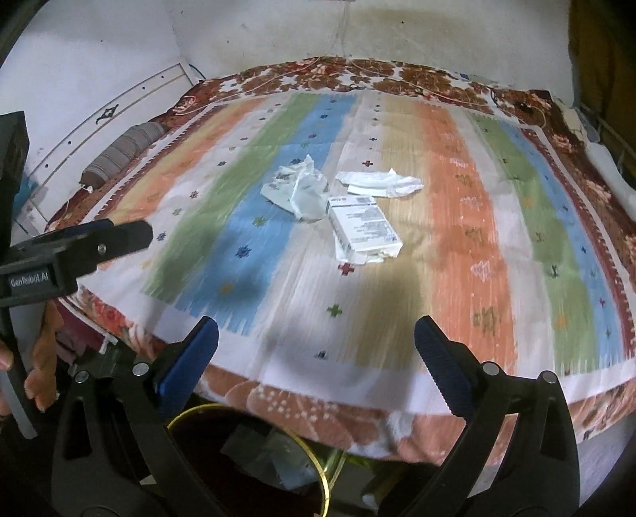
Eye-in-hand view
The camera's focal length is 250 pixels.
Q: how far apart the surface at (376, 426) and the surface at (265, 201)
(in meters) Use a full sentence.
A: The surface at (376, 426) and the surface at (265, 201) are 0.36 meters apart.
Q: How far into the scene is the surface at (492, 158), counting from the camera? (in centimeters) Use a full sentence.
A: From the viewpoint of this photo, the surface at (492, 158) is 43 centimeters away.
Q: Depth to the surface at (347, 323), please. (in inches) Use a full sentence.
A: Relative to the camera, the surface at (347, 323) sits at a depth of 10 inches.
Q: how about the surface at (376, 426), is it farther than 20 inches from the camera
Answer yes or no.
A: no
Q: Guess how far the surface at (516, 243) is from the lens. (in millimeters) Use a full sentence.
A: The distance between the lens and the surface at (516, 243) is 292 millimeters.
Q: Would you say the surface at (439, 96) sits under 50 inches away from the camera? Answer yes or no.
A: yes
